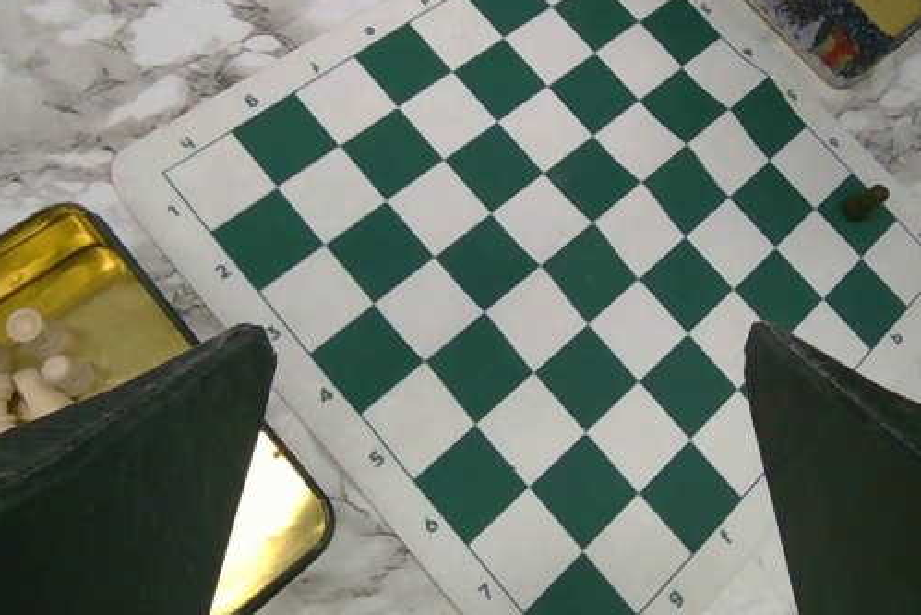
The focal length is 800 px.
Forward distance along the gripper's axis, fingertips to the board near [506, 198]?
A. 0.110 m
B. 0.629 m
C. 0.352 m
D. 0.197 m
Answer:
D.
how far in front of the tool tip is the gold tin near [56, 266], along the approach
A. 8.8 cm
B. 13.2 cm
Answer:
B.
